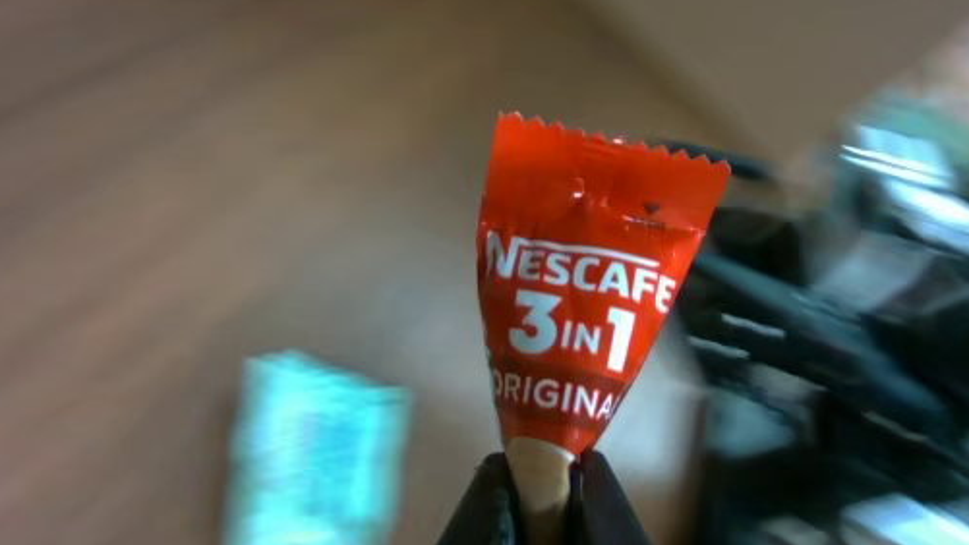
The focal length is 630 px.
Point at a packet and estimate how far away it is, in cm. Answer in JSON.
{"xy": [600, 203], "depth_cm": 9.6}
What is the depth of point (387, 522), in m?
0.346
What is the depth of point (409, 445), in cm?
37.2
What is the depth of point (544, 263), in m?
0.094
